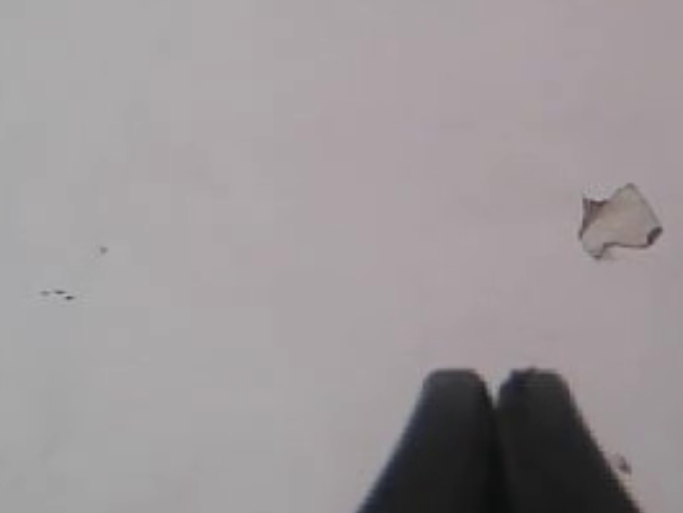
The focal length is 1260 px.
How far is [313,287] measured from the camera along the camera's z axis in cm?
32.7

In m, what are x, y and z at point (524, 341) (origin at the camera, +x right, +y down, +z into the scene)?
(0.044, 0.020, 0.305)

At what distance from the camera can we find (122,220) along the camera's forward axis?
35.6 cm

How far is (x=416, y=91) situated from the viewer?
37.4cm

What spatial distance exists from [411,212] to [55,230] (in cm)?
9.8

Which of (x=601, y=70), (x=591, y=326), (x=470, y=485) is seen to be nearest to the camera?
(x=470, y=485)

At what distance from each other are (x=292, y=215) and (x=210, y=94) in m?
0.062

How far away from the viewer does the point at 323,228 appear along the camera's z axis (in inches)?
13.43

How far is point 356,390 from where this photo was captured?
11.93 inches

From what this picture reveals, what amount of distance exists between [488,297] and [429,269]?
1.8cm

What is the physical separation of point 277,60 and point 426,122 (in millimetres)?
59

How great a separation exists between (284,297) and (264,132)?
0.065 m

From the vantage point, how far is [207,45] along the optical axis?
1.332 feet

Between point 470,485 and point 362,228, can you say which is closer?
point 470,485

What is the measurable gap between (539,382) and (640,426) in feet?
0.081

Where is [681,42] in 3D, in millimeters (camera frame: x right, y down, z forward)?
(102, -64, 370)

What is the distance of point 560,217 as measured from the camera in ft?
1.082

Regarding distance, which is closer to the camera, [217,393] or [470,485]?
[470,485]

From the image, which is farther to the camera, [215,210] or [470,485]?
[215,210]

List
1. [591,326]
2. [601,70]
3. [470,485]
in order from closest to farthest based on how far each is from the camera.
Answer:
[470,485] → [591,326] → [601,70]

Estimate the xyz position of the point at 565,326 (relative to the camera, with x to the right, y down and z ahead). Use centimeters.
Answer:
(5.4, 1.7, 30.5)

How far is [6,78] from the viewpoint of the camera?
0.410 metres

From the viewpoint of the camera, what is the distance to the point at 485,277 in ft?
1.051
